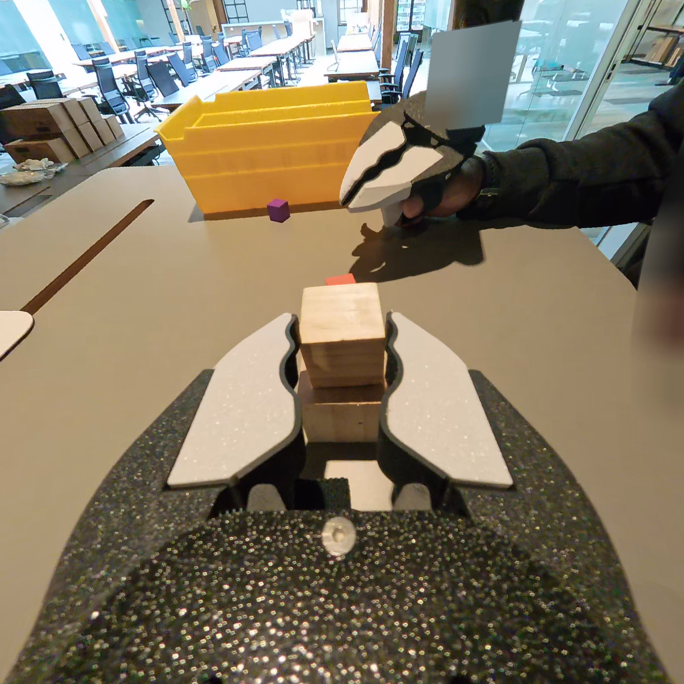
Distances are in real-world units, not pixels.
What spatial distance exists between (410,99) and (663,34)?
7.664m

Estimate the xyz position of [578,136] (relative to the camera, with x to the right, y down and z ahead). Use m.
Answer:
(2.038, -1.777, 2.479)

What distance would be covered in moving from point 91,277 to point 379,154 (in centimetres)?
33.2

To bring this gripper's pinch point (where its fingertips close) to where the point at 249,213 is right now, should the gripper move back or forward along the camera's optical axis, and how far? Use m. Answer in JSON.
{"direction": "forward", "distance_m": 0.263}

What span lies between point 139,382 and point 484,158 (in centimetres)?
40.9

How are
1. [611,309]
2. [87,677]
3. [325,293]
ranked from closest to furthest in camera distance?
[87,677]
[325,293]
[611,309]

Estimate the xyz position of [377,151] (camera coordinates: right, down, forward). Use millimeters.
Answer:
(30, -165, 248)

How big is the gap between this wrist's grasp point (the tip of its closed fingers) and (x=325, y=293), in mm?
17

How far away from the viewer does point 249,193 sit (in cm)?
39.4

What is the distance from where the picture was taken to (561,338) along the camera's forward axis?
234 mm

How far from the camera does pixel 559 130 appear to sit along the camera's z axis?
2.867 m

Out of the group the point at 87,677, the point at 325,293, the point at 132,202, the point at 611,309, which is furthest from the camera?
the point at 132,202

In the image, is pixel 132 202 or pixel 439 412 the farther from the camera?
pixel 132 202

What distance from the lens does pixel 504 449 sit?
0.070m

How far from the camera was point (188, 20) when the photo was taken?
16.130 feet

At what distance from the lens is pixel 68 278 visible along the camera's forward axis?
33.4cm

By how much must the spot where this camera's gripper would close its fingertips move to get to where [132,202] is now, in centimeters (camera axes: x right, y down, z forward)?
(-32.8, -20.9, 30.6)

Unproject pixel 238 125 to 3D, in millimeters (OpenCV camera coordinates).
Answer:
(-119, -248, 329)

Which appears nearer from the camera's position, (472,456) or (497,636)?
(497,636)

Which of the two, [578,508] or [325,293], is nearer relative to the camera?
[578,508]

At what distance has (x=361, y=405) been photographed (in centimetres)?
15.1

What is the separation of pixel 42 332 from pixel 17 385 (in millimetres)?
61

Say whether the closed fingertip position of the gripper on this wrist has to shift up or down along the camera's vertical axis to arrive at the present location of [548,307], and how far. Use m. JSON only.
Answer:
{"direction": "up", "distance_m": 0.021}

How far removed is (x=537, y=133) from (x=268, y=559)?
14.307 feet

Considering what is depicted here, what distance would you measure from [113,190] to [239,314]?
0.429 m

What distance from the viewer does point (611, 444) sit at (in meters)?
0.177

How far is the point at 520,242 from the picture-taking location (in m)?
0.327
